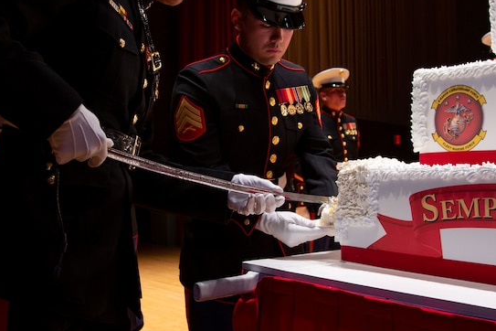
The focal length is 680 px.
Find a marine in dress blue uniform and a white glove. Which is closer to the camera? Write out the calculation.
Marine in dress blue uniform: pixel (255, 144), depth ≈ 223.7 cm
White glove: pixel (292, 228), depth ≈ 201.3 cm
Comparison: 201.3 < 223.7
Answer: white glove
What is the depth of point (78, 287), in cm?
132.7
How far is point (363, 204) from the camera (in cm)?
186.4
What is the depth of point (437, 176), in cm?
167.1
